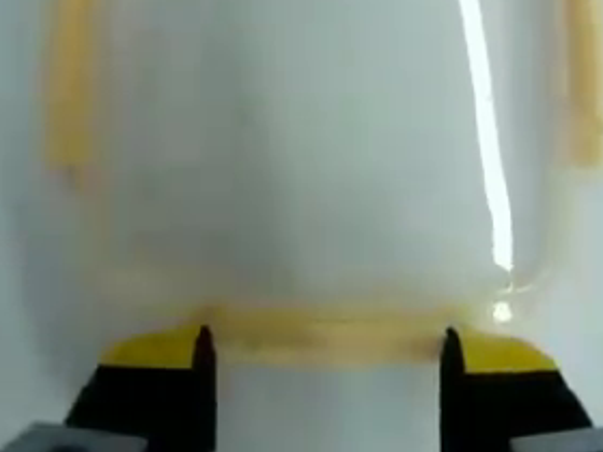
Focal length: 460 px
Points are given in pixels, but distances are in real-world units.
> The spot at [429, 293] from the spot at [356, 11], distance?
~8.3 cm
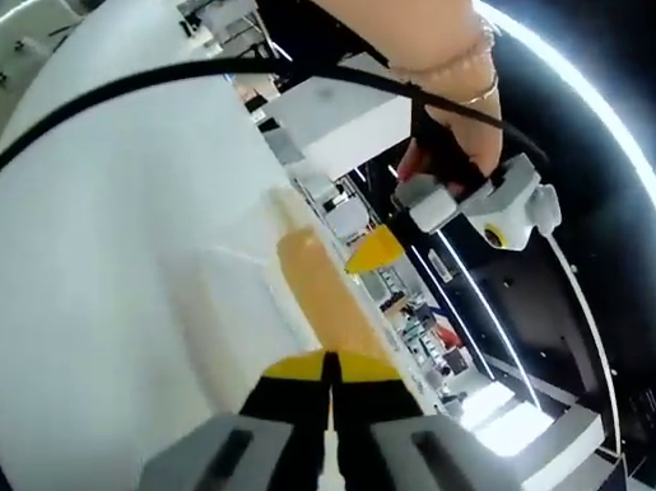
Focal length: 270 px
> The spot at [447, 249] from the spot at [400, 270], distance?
~109.4 cm
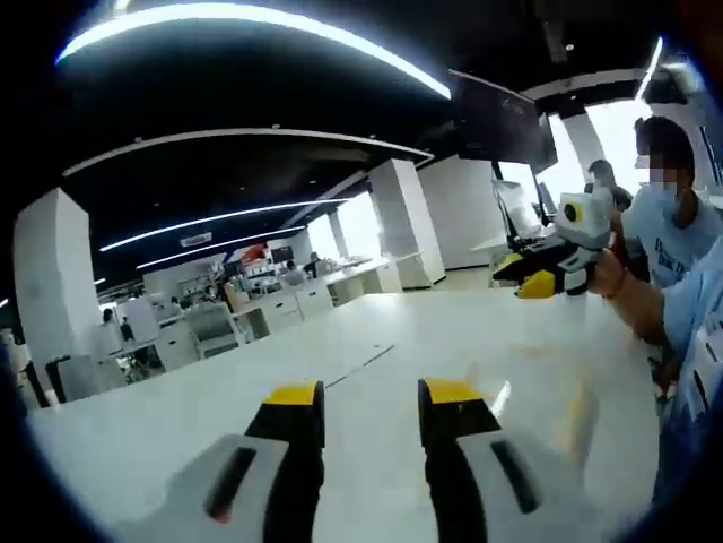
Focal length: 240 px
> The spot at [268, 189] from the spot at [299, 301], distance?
~272.1 cm
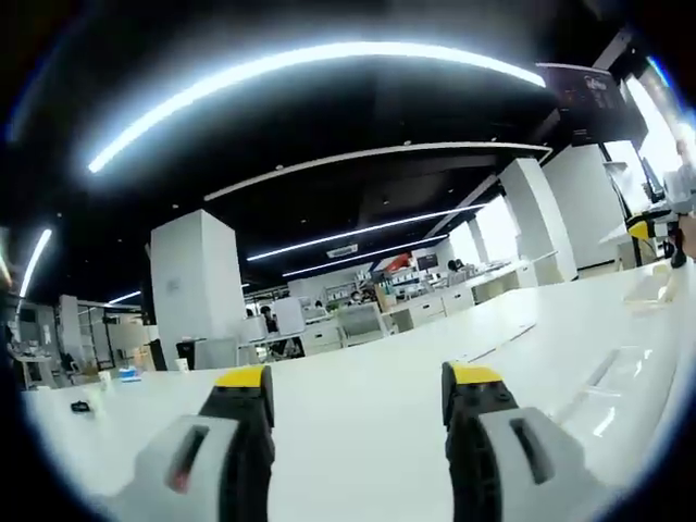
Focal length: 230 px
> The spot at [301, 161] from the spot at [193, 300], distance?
~224.9 cm
